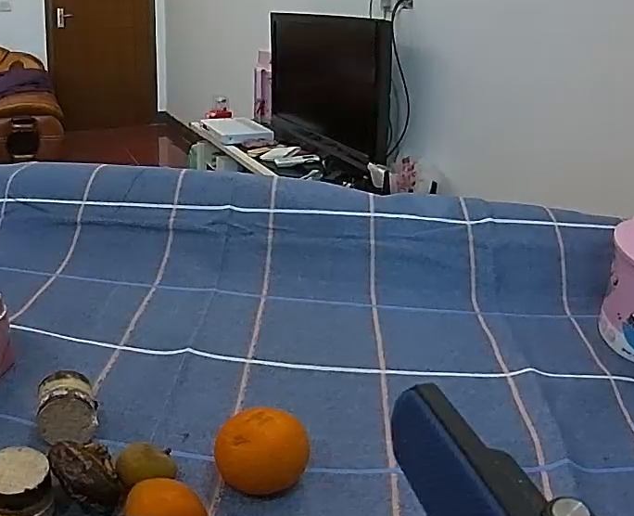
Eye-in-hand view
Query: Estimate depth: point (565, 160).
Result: 1.28 m.
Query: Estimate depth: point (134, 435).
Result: 0.29 m.
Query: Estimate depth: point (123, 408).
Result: 0.31 m.
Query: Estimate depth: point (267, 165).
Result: 1.99 m.
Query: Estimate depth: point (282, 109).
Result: 2.25 m.
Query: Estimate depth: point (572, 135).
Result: 1.25 m.
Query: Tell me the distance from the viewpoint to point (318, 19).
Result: 1.88 m.
